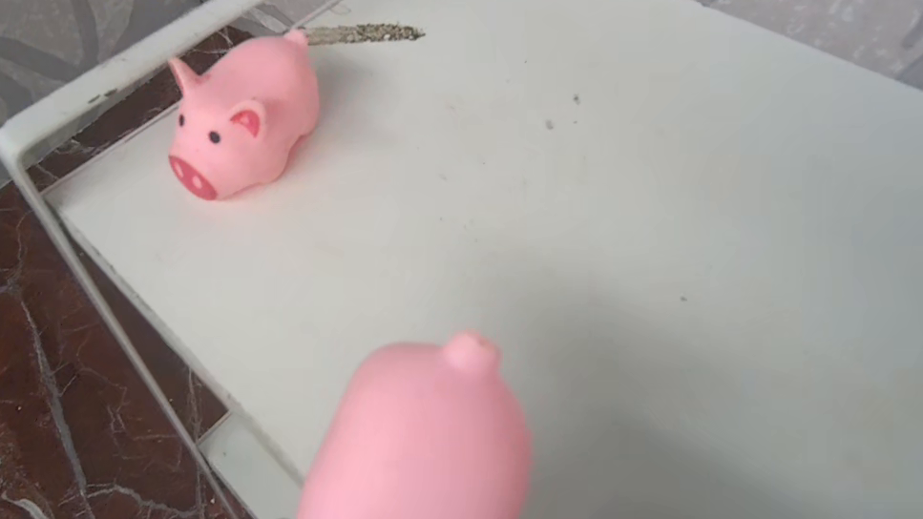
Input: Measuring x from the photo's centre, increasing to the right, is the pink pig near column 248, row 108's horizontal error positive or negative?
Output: Negative
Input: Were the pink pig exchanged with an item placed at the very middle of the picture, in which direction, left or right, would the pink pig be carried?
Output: Right
